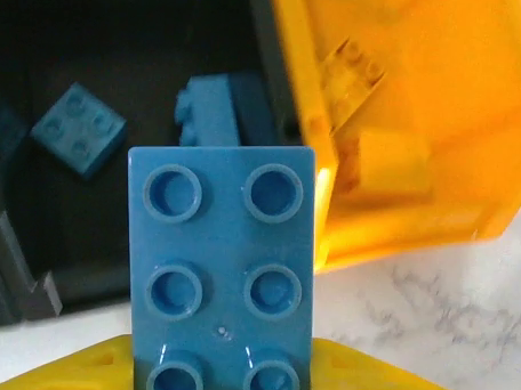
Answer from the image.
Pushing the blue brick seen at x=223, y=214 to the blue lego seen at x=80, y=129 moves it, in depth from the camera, farther
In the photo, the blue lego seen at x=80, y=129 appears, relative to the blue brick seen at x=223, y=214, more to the left.
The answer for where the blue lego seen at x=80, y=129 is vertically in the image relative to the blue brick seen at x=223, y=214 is up.
